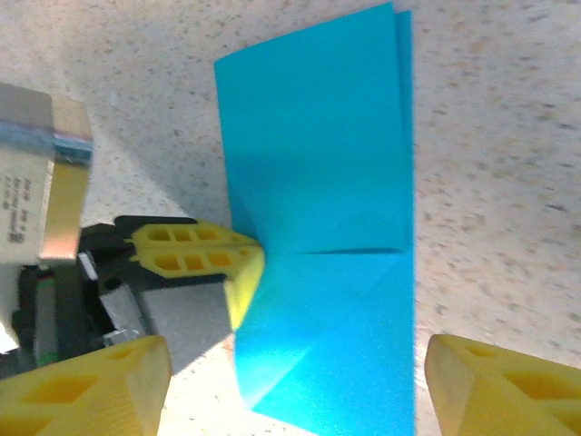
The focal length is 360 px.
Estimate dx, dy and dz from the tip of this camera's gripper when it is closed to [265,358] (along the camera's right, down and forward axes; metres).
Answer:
(-0.016, 0.039, 0.099)

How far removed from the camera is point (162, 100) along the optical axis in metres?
0.22

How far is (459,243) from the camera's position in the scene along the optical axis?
0.449 ft

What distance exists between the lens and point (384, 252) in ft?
0.50

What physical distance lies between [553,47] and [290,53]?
0.338 feet

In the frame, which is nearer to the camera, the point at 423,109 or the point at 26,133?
the point at 26,133

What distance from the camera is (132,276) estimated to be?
0.447 feet

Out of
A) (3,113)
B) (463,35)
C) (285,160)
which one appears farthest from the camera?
(285,160)

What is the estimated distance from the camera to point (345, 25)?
15.1 centimetres

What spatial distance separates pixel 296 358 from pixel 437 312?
3.02 inches

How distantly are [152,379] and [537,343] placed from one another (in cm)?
12.8

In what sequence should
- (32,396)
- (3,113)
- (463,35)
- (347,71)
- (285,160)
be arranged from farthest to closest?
(285,160), (347,71), (463,35), (3,113), (32,396)

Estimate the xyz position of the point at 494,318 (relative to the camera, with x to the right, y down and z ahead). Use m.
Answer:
(0.076, 0.036, 0.133)

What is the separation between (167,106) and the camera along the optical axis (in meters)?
0.22

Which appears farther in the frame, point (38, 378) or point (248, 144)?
point (248, 144)

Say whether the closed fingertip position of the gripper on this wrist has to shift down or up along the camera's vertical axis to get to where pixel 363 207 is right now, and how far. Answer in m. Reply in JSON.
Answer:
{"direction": "up", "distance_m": 0.041}

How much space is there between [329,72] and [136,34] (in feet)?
0.48

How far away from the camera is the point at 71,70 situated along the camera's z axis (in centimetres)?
27.7

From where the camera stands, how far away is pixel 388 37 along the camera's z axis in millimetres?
142

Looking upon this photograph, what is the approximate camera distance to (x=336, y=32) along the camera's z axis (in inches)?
6.06

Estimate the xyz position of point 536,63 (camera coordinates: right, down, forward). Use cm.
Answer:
(8.2, -5.3, 11.8)

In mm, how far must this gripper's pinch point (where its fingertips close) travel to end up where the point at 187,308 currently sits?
68

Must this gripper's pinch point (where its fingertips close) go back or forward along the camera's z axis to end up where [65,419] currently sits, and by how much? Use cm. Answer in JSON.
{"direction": "back", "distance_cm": 3.6}

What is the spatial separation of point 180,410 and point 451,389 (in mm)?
221

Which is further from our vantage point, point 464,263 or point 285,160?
point 285,160

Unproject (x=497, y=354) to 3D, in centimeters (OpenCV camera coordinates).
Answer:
(4.5, 2.9, 7.7)

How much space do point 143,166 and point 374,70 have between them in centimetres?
16.4
